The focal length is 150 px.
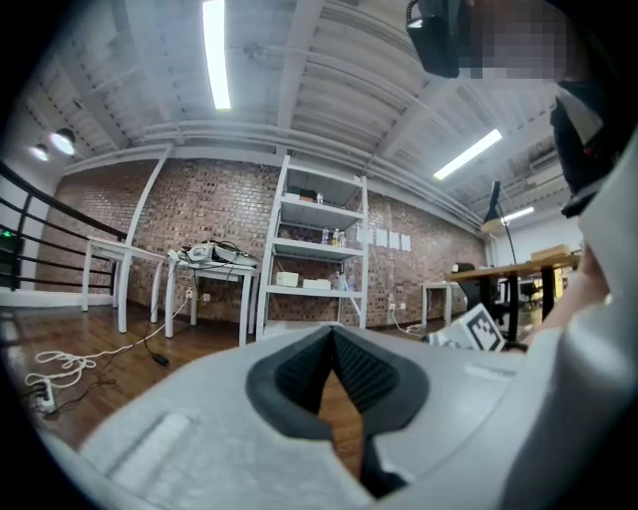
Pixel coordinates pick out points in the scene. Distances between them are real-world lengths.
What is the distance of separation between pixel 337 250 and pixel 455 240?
11.417ft

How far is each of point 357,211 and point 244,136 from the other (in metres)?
2.025

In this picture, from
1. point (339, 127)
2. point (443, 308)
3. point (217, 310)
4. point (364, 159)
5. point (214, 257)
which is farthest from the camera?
point (443, 308)

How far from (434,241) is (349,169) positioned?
86.96 inches

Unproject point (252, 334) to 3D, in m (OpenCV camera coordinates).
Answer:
(-0.780, 0.899, 1.467)

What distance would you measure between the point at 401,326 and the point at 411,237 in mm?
1537

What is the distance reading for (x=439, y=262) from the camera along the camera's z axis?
102.75 inches

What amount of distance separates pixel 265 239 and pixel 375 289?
1654 millimetres

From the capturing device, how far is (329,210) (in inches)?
56.87

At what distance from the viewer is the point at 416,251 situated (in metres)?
2.450

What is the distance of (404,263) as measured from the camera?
2.316 meters

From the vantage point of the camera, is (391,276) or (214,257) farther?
(391,276)

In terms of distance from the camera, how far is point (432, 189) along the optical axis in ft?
7.769

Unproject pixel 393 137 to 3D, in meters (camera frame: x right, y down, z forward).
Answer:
(0.994, -1.638, 1.689)

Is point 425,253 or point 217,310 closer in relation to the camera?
point 217,310

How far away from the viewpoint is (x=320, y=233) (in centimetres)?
199.5

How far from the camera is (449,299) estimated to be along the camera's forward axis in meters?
1.795

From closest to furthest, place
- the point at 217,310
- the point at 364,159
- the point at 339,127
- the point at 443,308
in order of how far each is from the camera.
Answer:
the point at 217,310 < the point at 339,127 < the point at 364,159 < the point at 443,308

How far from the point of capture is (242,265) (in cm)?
119.1

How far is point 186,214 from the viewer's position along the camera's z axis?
1544mm

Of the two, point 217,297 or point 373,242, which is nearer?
point 217,297

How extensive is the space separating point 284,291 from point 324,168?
80.89 inches

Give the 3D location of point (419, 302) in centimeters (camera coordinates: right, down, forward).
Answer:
(167.0, 84.3, 227.2)
